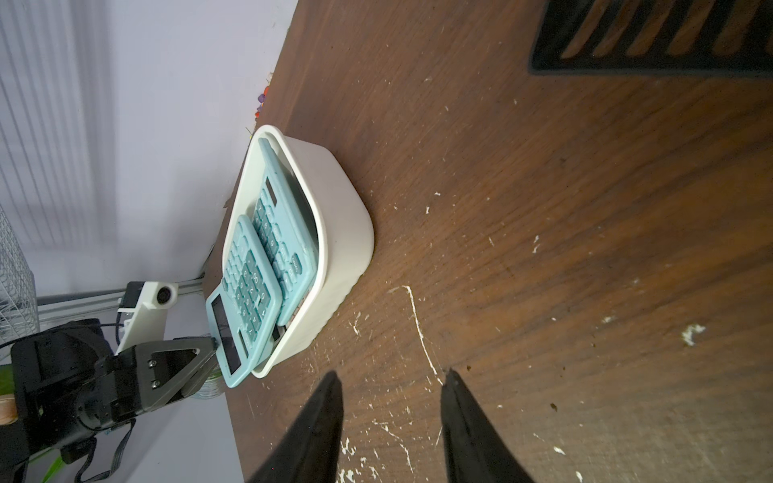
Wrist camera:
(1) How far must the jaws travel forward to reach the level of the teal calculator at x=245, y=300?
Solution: Around 6.5 in to go.
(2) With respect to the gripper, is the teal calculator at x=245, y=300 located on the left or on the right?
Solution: Going by the photo, left.
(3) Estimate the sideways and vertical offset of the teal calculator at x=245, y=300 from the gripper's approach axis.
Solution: Move 6.1 in to the left and 3.9 in down.
